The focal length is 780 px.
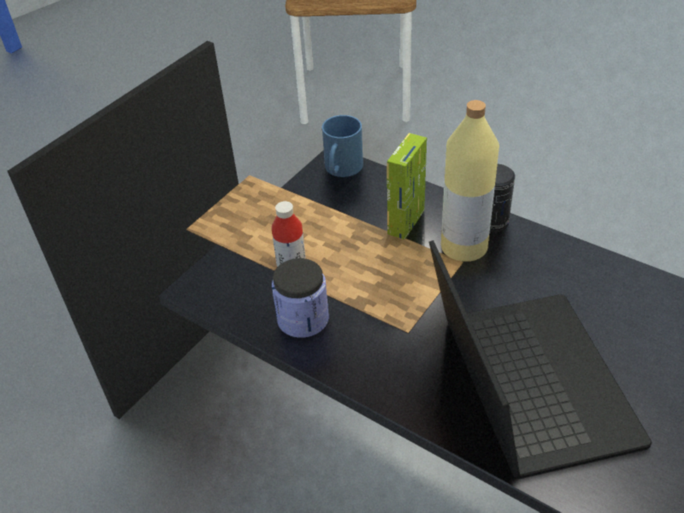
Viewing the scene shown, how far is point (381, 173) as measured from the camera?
1645 mm

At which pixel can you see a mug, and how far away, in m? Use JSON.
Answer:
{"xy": [343, 149], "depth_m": 1.594}

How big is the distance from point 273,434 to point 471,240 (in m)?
0.82

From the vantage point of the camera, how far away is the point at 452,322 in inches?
49.40

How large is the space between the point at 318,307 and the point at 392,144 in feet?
5.23

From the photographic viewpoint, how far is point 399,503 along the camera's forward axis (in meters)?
1.80

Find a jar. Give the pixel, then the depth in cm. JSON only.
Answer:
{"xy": [300, 297], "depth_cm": 126.3}

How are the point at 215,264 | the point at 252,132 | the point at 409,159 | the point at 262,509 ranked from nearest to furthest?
the point at 409,159 < the point at 215,264 < the point at 262,509 < the point at 252,132

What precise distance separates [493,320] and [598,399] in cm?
21.7

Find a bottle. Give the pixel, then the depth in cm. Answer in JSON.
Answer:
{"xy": [469, 185], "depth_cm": 132.0}

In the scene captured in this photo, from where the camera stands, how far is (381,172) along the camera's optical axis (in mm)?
1649

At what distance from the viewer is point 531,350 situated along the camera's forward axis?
1.28 m

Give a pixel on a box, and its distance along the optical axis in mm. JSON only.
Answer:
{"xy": [406, 185], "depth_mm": 1408}

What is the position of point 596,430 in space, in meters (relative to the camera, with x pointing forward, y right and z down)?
(1.162, 0.379, 0.259)

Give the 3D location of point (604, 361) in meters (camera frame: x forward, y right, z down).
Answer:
(1.255, 0.422, 0.169)

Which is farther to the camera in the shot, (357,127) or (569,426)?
(357,127)

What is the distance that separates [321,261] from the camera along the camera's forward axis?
1.46 meters

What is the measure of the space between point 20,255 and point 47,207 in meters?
1.02

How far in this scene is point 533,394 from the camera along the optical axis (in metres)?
1.21

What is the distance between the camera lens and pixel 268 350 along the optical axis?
1317mm

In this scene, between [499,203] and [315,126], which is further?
[315,126]
